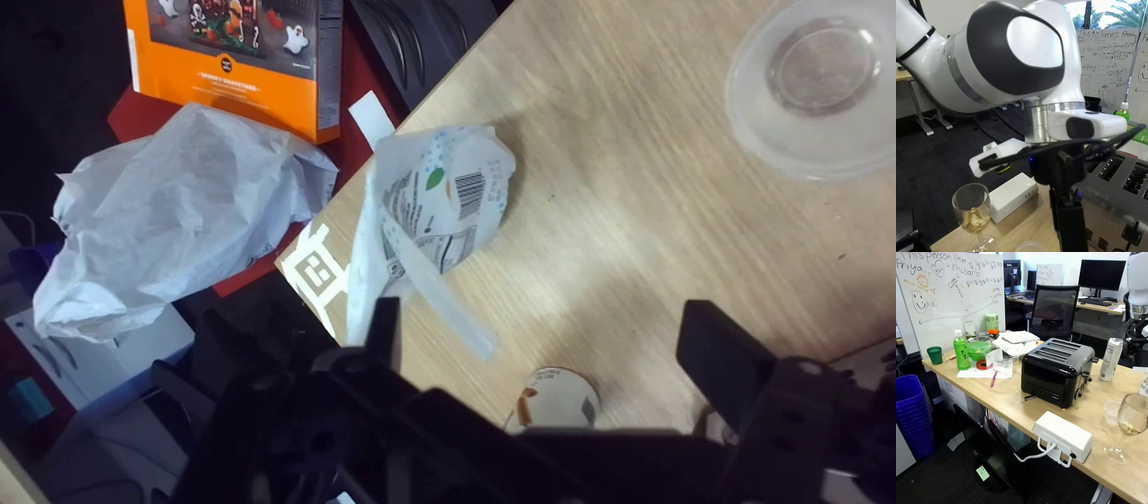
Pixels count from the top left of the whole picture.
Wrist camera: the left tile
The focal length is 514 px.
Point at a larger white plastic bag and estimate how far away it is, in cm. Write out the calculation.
Pixel: (182, 223)
Endpoints: (32, 297), (292, 134)
Size in the image = √((292 - 32)² + (297 - 134)²) = 307 px
Actual size ≈ 35.7 cm
Depth = focal length × actual size / size in the image = 514 × 35.7 / 307 = 59.8 cm
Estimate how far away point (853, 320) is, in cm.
33.6
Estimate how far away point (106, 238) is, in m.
0.592
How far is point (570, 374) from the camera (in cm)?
44.7
